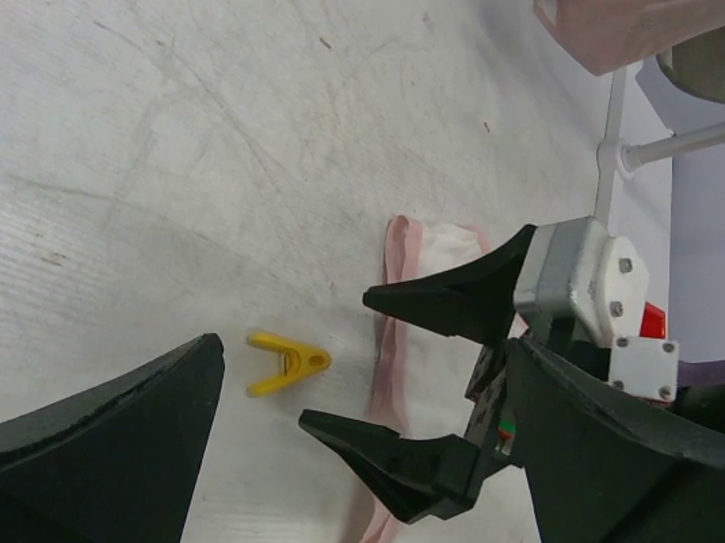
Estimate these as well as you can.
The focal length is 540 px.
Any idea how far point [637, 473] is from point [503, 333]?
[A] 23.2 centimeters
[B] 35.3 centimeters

[A]

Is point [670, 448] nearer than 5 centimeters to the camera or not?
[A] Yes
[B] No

[B]

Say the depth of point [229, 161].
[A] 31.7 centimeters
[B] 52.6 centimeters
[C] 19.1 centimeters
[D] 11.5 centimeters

[A]

